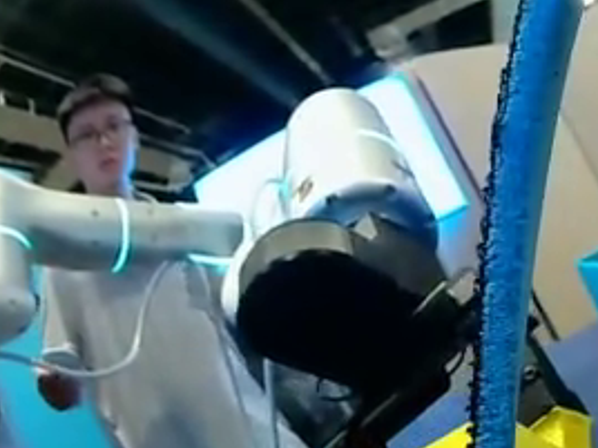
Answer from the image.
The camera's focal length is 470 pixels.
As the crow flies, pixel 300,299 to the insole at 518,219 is 148 millimeters.
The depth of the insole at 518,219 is 55 millimeters.
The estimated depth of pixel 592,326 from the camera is 692 millimeters.
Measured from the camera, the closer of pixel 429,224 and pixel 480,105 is pixel 429,224.
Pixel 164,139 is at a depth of 6423 millimeters.
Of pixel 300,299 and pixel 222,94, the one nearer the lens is pixel 300,299.
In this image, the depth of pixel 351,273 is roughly 191 millimeters.
